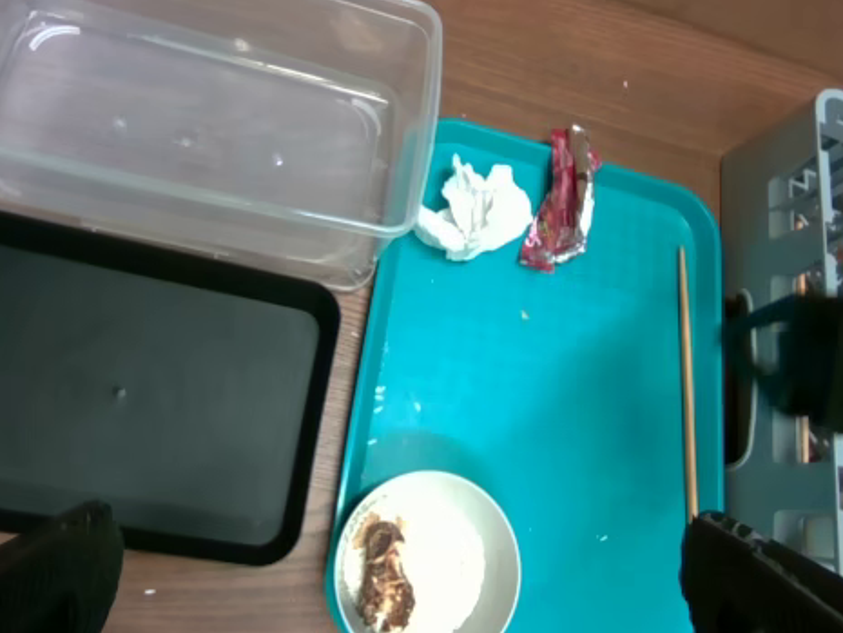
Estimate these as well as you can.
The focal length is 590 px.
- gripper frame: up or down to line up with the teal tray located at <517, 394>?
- Down.
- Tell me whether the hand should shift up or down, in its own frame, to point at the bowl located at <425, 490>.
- Down.
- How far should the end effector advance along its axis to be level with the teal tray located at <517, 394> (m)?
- Approx. 0.320 meters.
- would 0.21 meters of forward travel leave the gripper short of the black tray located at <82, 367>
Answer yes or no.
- Yes.
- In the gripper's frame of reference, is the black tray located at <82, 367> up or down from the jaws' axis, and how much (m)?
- Down: 0.124 meters.
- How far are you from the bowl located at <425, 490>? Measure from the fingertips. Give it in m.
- Approx. 0.326 meters.
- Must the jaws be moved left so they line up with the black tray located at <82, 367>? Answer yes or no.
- Yes.
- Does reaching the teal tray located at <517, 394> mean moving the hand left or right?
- Right.
